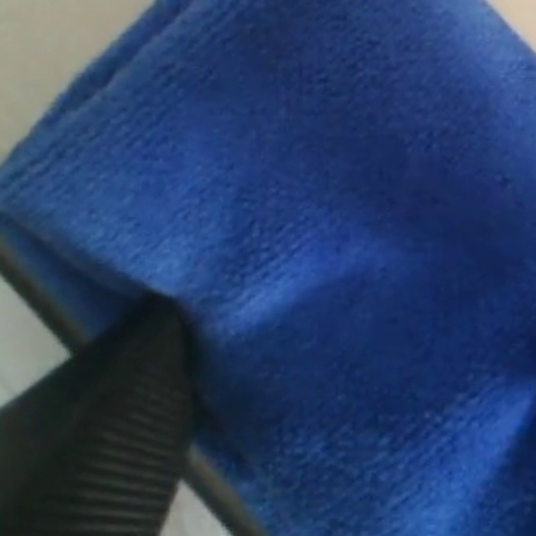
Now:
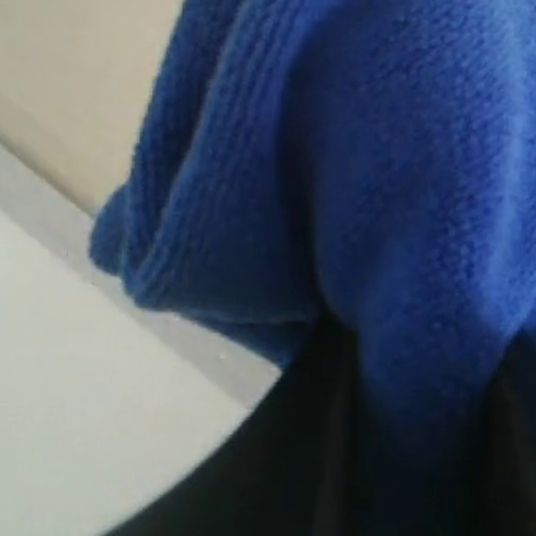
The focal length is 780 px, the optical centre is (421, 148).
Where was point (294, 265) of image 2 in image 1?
moved
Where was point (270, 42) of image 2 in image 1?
moved
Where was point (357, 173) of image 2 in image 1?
moved
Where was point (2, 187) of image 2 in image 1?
out of view
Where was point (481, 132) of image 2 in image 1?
moved
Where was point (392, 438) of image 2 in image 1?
on the gripper
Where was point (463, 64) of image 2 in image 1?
moved
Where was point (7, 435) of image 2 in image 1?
out of view
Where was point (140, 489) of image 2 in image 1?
out of view
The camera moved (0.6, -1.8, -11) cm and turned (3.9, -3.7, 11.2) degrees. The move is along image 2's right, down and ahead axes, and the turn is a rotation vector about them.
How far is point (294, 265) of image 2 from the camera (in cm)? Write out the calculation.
Match in image 1: it moved, so can't triangulate
Depth ≈ 11.1 cm
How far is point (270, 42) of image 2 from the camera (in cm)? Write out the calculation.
Match in image 1: it moved, so can't triangulate
Depth ≈ 10.5 cm
